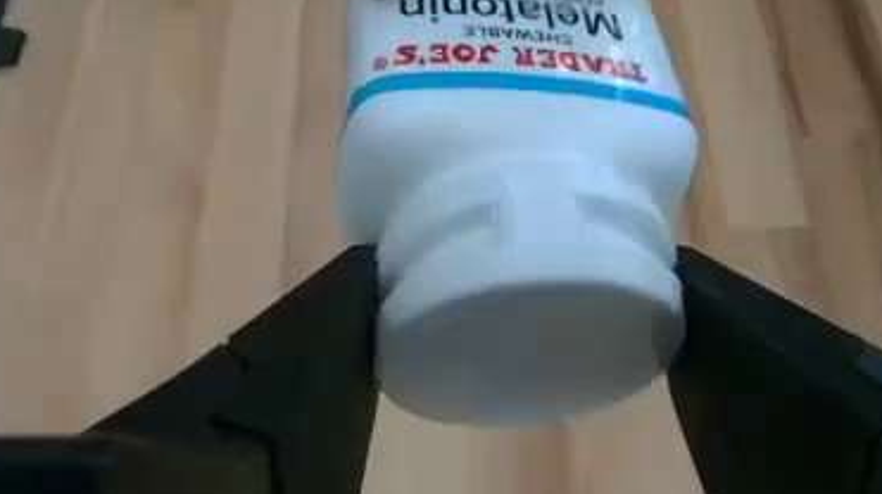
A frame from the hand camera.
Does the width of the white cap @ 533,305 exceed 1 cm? Yes
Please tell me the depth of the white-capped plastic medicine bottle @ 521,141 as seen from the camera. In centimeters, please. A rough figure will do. Depth: 9 cm.
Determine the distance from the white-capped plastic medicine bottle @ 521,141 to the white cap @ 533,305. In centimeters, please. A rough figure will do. Looks like 2 cm.
